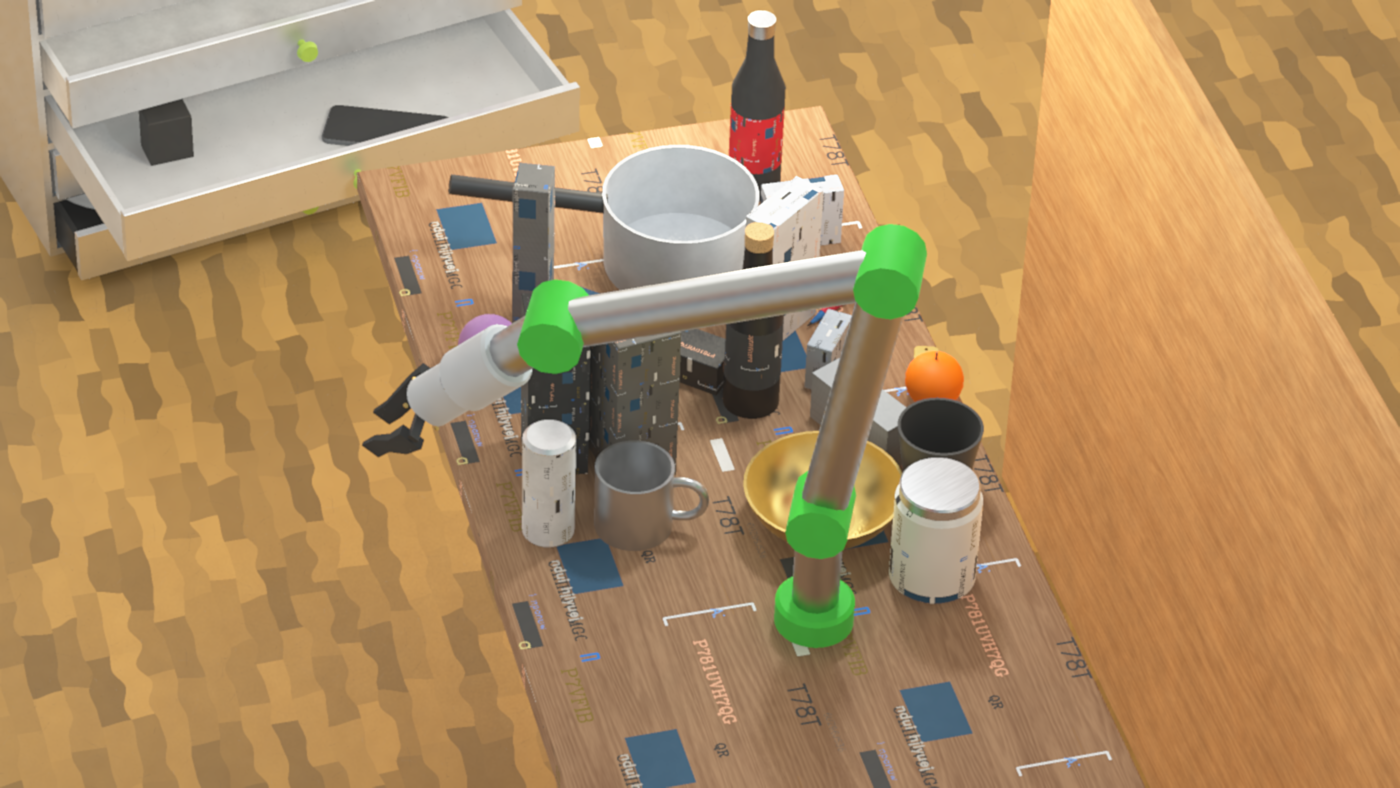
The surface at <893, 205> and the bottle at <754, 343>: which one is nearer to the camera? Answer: The bottle at <754, 343>
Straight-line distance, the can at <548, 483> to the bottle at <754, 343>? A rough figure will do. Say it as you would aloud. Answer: Twenty-nine centimetres
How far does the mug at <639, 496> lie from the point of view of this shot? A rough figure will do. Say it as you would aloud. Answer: Four hundred thirty-four centimetres
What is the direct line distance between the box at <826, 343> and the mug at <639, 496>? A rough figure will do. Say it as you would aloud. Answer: Thirty-three centimetres
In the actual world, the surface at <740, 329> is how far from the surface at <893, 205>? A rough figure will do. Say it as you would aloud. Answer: One hundred forty-two centimetres
